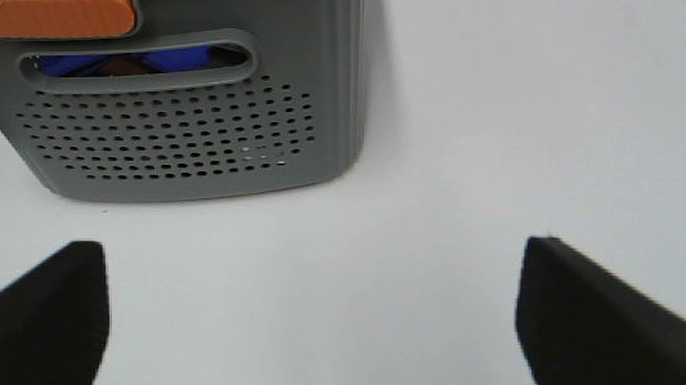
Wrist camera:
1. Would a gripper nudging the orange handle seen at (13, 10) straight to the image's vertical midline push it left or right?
right
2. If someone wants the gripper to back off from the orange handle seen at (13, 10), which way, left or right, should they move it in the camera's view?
right
